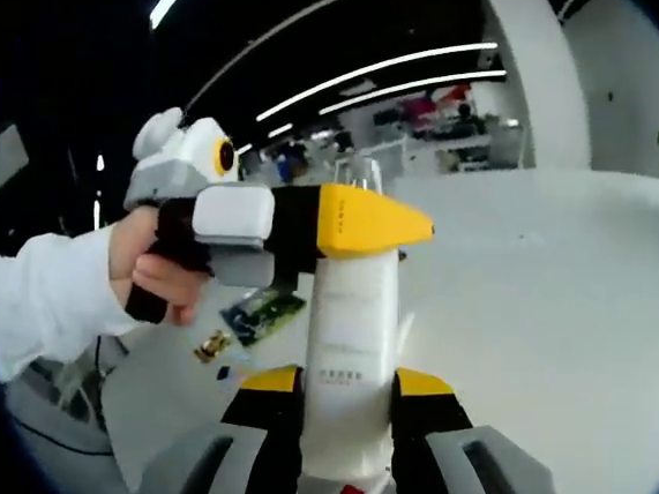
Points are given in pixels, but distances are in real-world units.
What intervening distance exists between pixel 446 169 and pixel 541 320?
230.2 cm

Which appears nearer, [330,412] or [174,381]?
[330,412]

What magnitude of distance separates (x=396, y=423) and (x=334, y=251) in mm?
71

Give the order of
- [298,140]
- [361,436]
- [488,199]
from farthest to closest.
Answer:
[298,140]
[488,199]
[361,436]

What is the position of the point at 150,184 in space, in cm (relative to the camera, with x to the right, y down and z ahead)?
(-10.7, -3.8, 11.4)

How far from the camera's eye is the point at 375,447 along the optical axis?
7.4 centimetres

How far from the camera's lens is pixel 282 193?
99 millimetres

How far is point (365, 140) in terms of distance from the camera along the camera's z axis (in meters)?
4.08

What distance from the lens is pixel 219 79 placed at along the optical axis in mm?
2743

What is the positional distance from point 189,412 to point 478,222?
58.2 cm

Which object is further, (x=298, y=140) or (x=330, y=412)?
(x=298, y=140)

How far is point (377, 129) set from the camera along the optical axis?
3922 mm

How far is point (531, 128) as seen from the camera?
1645 mm

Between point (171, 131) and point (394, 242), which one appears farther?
point (171, 131)

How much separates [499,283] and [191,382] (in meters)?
0.44

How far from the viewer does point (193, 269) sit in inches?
4.78

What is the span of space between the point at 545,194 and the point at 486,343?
0.52 m

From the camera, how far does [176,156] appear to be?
0.370ft

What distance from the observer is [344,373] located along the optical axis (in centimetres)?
8.6

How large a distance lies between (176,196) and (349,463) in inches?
6.15

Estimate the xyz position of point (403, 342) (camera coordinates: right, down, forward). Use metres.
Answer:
(0.077, 0.101, 0.237)

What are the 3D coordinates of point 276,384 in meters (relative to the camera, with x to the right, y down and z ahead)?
(-0.022, 0.054, 0.084)

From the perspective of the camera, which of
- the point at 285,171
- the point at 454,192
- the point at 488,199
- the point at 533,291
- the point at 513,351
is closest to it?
the point at 513,351
